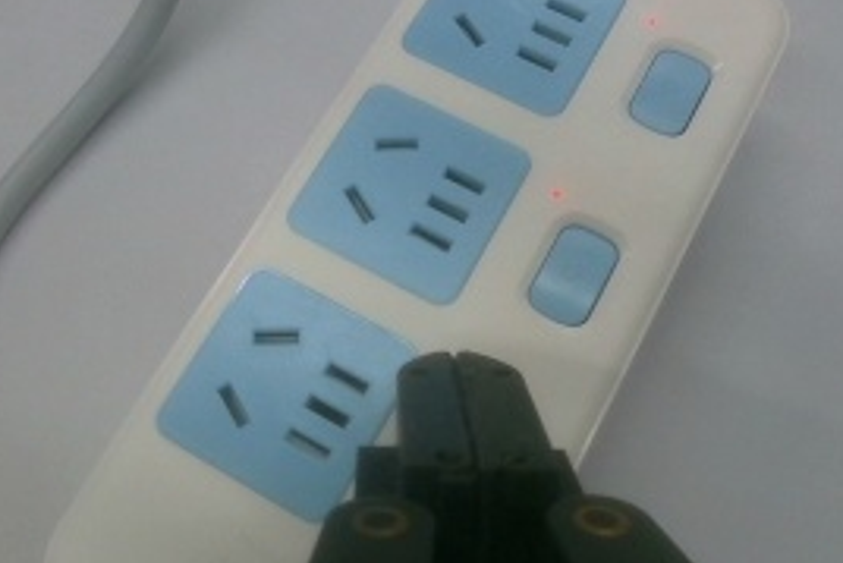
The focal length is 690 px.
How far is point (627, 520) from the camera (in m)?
0.07
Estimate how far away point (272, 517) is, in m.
0.11
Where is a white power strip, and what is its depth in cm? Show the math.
Position in the image: (482, 215)
Edge pixels: (268, 208), (596, 425)
Size in pixels = sqrt((596 - 268)^2 + (425 - 208)^2) = 393 px
Real size: about 6.8 cm
Distance from the camera = focal length * real size / size in pixels = 690 * 6.8 / 393 = 11.9 cm
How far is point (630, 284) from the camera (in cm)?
11.8
